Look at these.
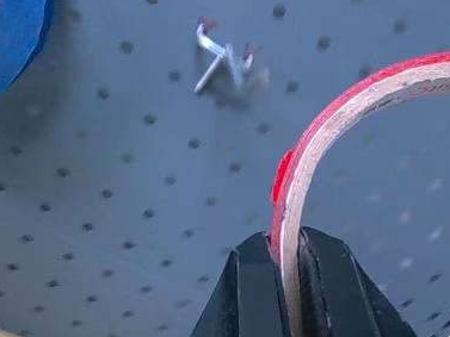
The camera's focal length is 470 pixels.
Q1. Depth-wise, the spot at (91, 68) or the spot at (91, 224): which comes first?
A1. the spot at (91, 68)

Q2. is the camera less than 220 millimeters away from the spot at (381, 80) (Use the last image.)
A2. yes

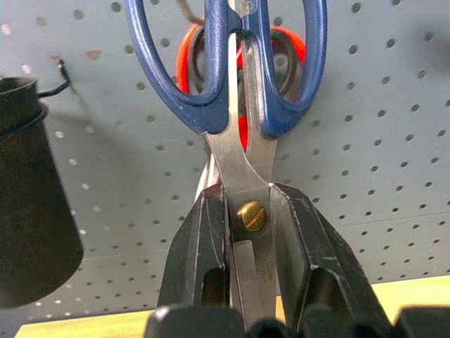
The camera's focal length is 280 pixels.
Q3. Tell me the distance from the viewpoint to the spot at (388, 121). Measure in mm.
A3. roughly 208 millimeters

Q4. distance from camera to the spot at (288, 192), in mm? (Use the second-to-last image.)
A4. roughly 89 millimeters

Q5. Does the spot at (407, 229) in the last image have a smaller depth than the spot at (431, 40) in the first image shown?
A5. no

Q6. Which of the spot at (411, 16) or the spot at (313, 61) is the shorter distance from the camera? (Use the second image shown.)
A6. the spot at (313, 61)

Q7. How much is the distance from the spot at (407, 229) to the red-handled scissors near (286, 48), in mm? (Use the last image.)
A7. roughly 212 millimeters

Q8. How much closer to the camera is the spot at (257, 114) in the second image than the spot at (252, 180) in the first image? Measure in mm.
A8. 151 millimeters

